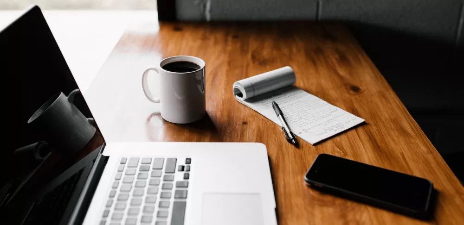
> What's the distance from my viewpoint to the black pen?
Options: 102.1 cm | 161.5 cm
102.1 cm
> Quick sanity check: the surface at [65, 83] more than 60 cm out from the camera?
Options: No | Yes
Yes
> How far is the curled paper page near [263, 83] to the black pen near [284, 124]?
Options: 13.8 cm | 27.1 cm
13.8 cm
